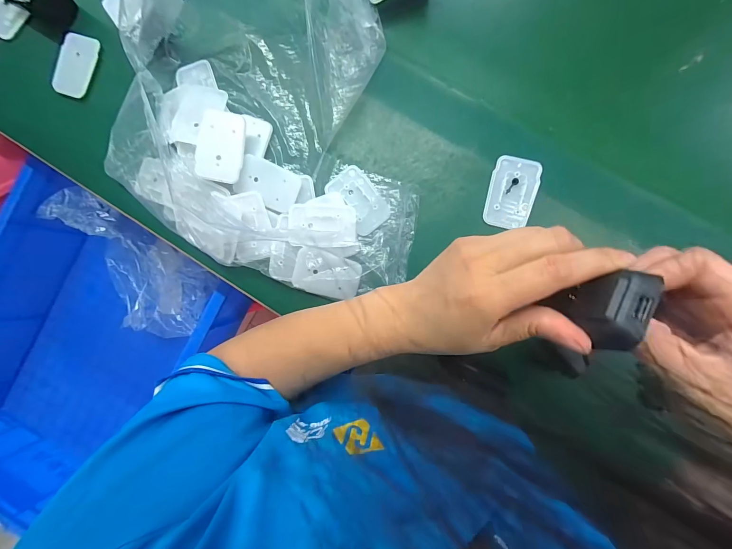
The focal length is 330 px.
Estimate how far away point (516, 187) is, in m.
0.323
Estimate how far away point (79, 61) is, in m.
0.371
